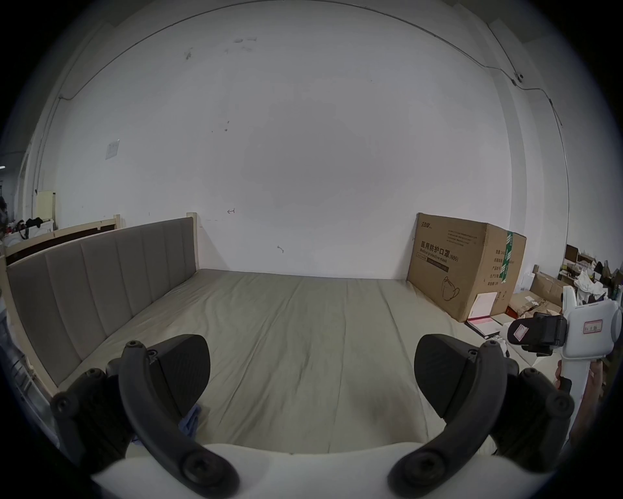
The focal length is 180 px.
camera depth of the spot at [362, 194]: 1102 millimetres.
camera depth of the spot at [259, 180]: 1041 millimetres.
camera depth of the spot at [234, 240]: 1115 millimetres.
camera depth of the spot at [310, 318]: 710 millimetres.
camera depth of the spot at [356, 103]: 943 millimetres.
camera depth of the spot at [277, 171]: 1036 millimetres.
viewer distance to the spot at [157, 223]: 687 millimetres.
